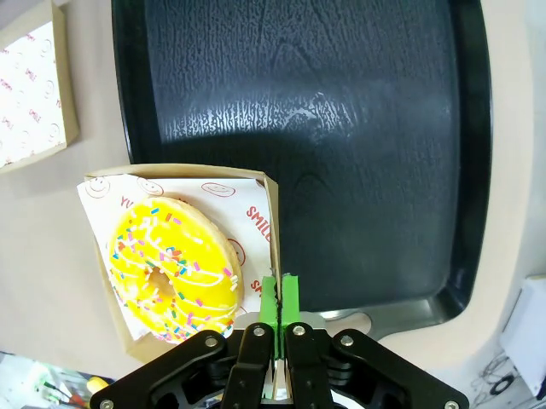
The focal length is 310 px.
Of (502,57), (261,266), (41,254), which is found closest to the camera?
(261,266)

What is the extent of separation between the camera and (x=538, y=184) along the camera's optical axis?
0.241 meters

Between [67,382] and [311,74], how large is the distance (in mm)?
865

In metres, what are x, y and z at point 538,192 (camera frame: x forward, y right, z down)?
(0.244, 0.283, -0.020)

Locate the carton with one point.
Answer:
[274, 221]

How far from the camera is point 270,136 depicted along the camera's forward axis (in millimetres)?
233

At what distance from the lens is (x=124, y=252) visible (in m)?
0.161

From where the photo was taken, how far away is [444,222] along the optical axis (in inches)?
9.98

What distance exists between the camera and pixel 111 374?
35.7 cm

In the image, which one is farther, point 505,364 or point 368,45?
point 505,364

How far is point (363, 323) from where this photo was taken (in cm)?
28.2

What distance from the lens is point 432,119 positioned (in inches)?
8.77

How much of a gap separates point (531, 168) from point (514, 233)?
7.3 cm

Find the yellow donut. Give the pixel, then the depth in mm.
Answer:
(175, 268), 156 mm

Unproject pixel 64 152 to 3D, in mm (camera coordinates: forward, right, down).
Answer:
(247, -203, -58)

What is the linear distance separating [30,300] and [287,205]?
0.377 meters

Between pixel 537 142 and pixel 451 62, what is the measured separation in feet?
0.435

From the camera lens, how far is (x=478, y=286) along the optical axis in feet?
0.931

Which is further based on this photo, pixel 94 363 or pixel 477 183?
pixel 94 363
